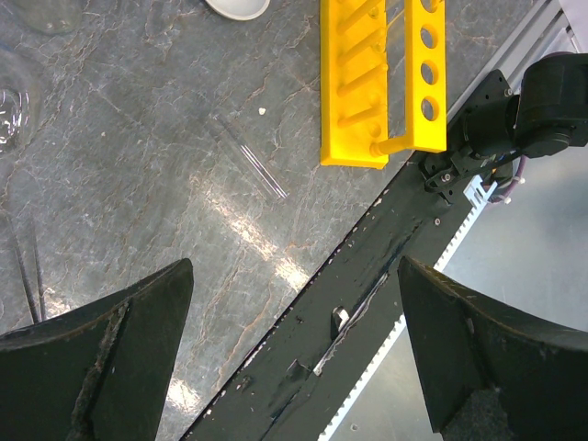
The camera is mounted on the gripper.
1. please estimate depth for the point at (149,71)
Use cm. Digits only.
29.3
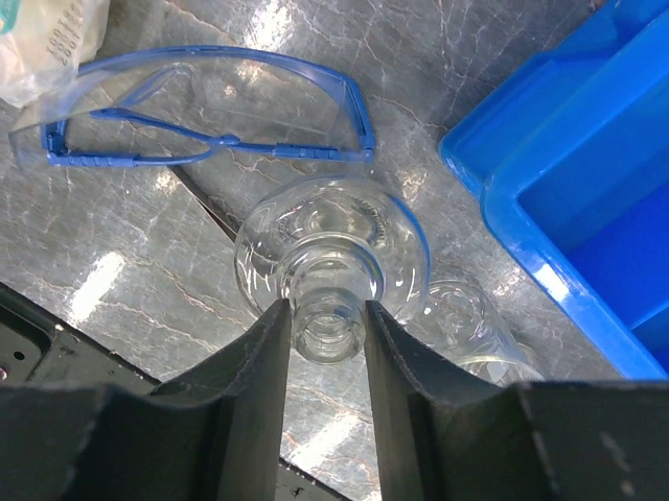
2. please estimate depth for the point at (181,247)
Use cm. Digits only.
21.1
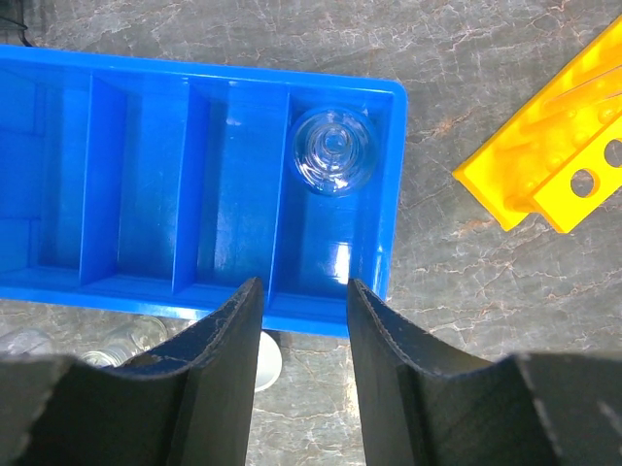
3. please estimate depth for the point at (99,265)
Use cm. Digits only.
34.8
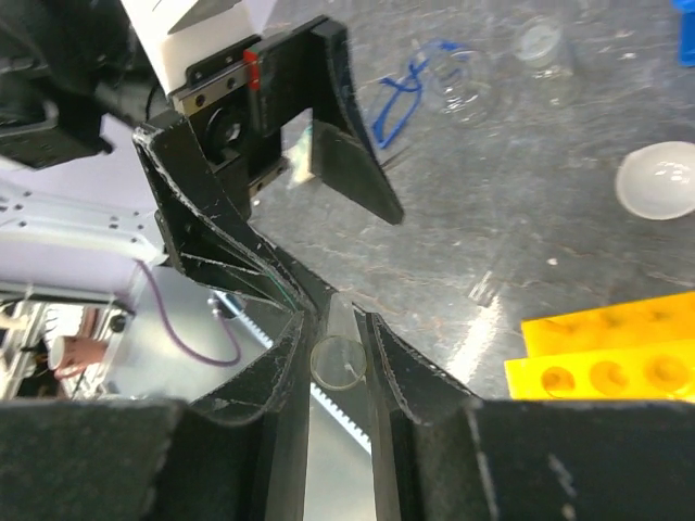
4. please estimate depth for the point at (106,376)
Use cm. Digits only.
88.9
